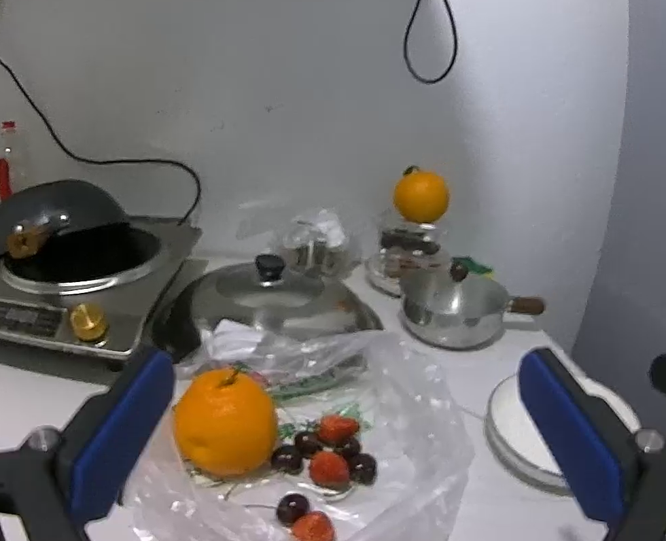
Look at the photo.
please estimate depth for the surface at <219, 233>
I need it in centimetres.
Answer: 82.6 centimetres
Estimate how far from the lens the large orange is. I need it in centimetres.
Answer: 31.3 centimetres
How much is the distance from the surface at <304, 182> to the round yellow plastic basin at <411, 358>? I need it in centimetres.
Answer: I can't find the round yellow plastic basin in this picture.
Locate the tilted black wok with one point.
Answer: <70, 204>
